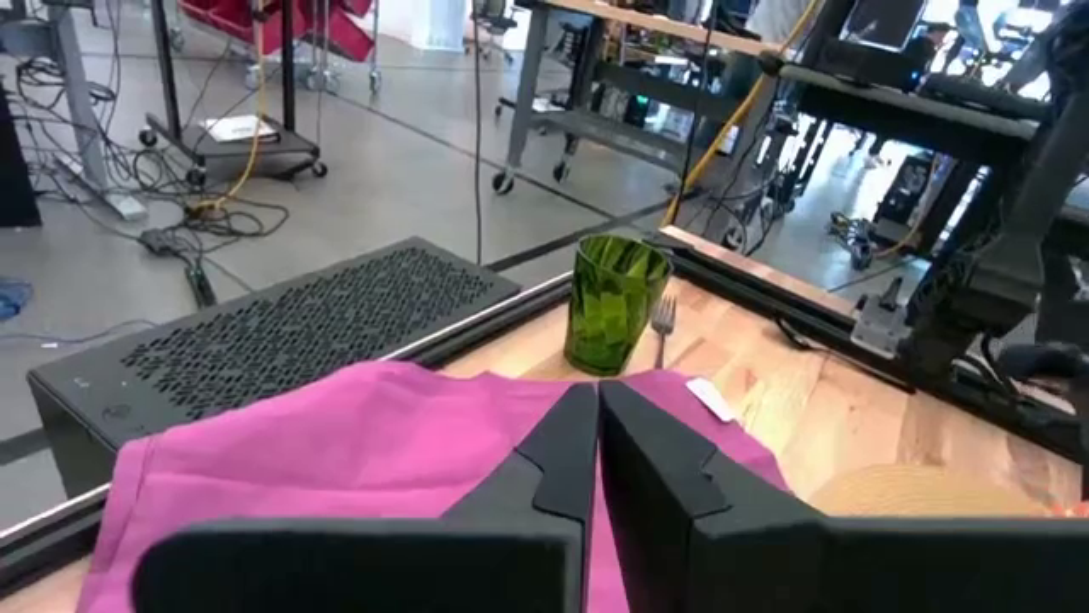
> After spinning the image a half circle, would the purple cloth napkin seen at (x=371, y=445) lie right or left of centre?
right
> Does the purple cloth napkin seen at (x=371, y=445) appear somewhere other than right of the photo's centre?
yes
